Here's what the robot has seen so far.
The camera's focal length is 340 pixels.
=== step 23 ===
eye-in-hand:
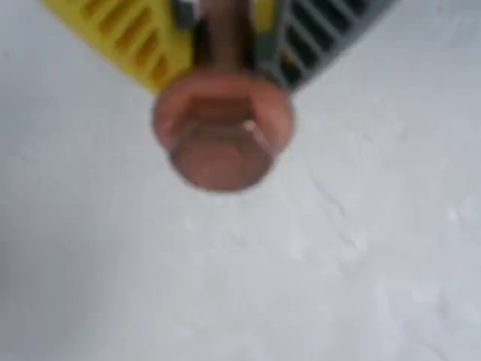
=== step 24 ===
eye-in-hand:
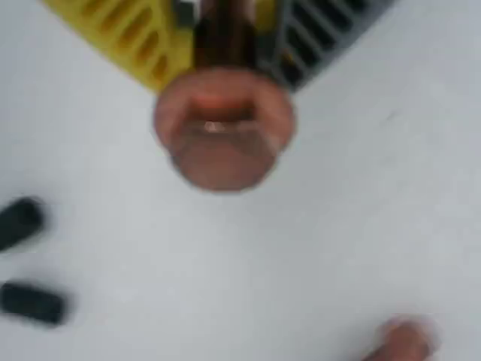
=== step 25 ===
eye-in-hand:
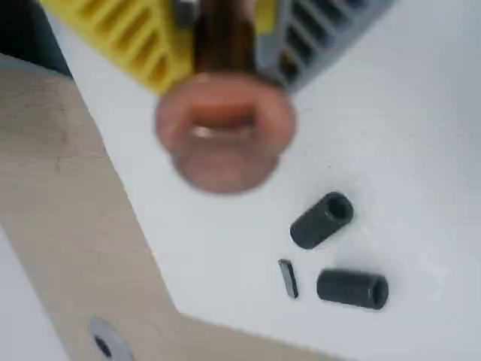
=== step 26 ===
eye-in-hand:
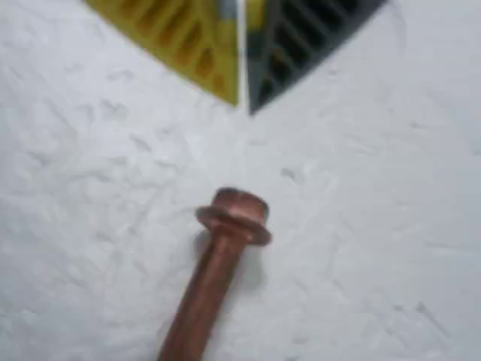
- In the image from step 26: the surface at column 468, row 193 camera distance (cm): 17
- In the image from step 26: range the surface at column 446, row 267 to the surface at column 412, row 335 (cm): 5
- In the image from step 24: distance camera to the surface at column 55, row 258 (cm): 23
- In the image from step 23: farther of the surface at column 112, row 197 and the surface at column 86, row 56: surface at column 112, row 197
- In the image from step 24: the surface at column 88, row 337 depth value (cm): 22
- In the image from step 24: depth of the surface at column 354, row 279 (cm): 27
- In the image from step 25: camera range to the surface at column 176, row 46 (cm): 8
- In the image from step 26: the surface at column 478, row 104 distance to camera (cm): 16
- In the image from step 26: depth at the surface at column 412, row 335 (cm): 20
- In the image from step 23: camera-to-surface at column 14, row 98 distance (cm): 16
